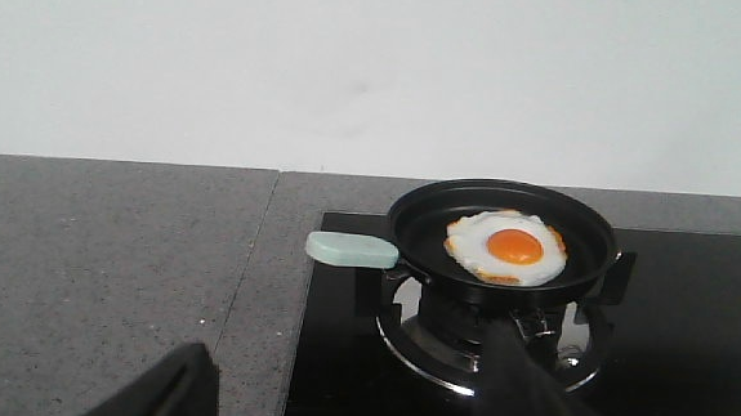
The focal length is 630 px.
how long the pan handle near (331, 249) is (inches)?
2.4 inches.
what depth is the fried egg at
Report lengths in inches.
18.1 inches.
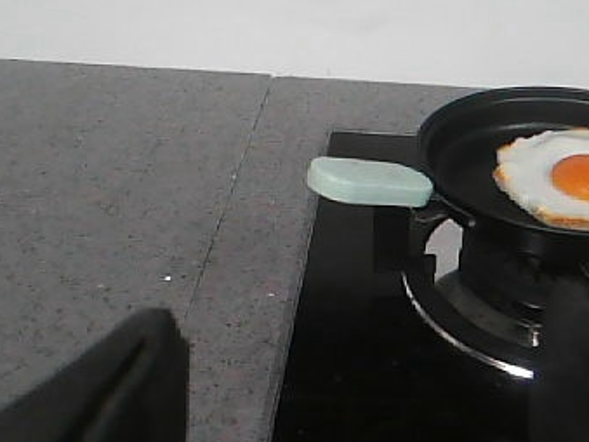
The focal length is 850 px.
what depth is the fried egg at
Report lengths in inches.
18.2 inches.
